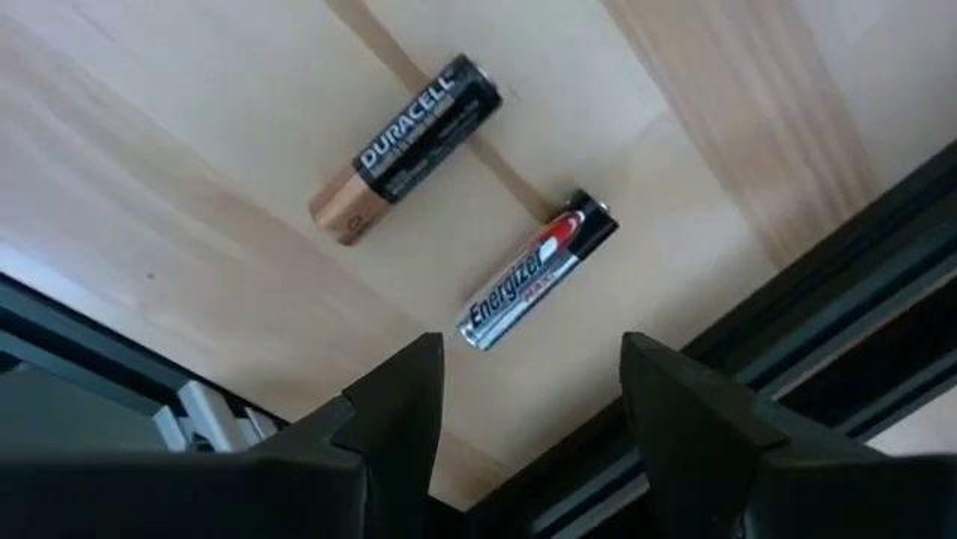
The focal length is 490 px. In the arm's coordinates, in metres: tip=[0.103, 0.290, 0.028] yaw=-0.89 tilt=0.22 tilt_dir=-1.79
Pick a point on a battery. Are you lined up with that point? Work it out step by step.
Battery: at (570, 238)
Where the gripper would land: (514, 303)
Error right in the image ≈ 0.014 m
Error up in the image ≈ 0.017 m
Image right, in the arm's axes = (cos(yaw), sin(yaw)) = (cos(-0.89), sin(-0.89)) = (0.629, -0.777)
Image up, in the arm's axes = (-sin(yaw), cos(yaw)) = (0.777, 0.629)
Move = error right × image right + error up × image up = 0.014 × (0.629, -0.777) + 0.017 × (0.777, 0.629) = (0.022, 0.000) m
New position = tip + move = (0.103, 0.290) + (0.022, 0.000) = (0.125, 0.290) m
Distance to move = √(0.022² + 0.000²) = 0.022 m
Lined up (within 0.02 m)? 0.022 ≥ 0.02, so no
